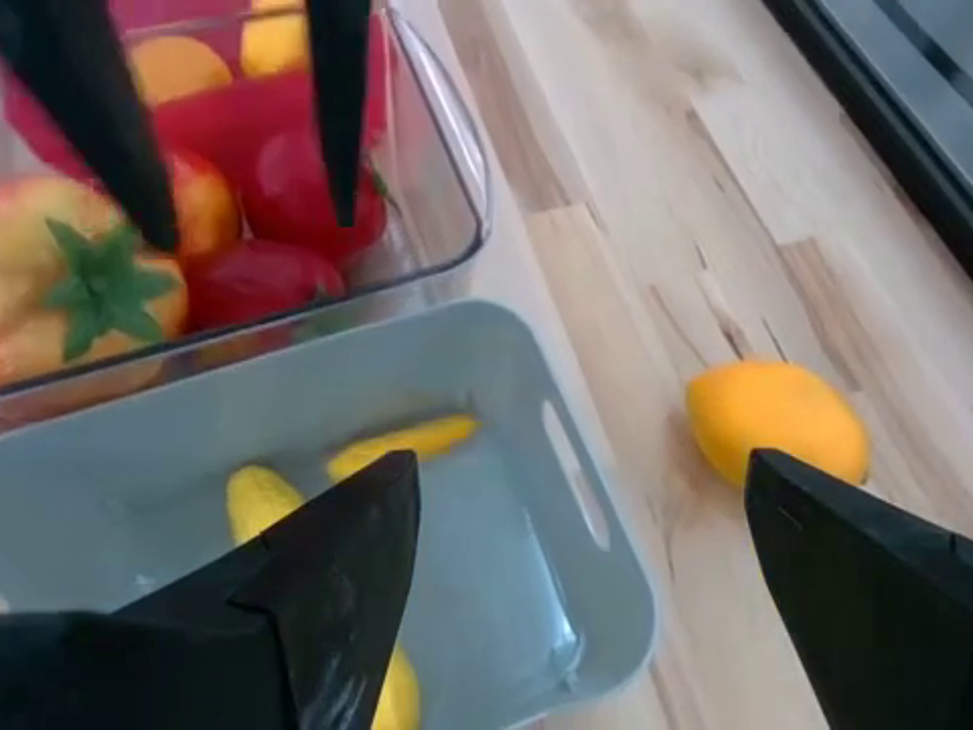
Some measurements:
After the wrist spins the camera half a turn around its viewing axis, where would the orange-red pepper seen at (31,286) be relative to the orange fruit seen at (777,424): right or left? -> right
If the arm swaps the places of the orange-red pepper seen at (31,286) and the orange fruit seen at (777,424), which way does the orange fruit seen at (777,424) travel in the image, right or left? -> left
